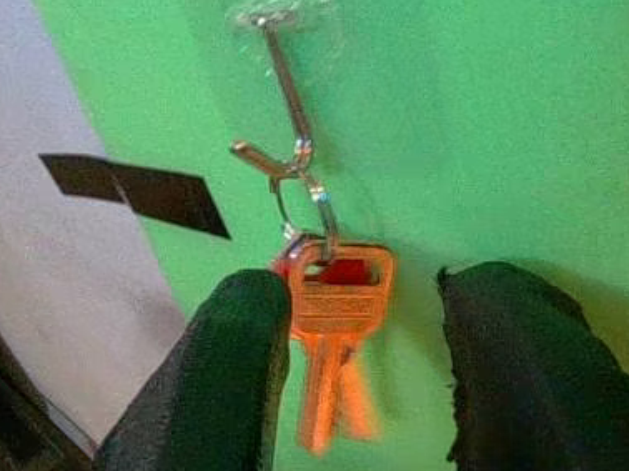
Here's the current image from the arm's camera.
nearer the camera, the spot at <212, 386> or the hook seen at <288, 97> ... the spot at <212, 386>
the spot at <303, 37>/the keys seen at <335, 333> farther from lens ... the keys seen at <335, 333>
the spot at <0, 378>-the spot at <113, 203> closer to camera ... the spot at <113, 203>
camera-to-spot at <128, 198> distance ... 0.192 m
spatial distance the keys seen at <335, 333> to the spot at <303, 37> ... 0.055 m
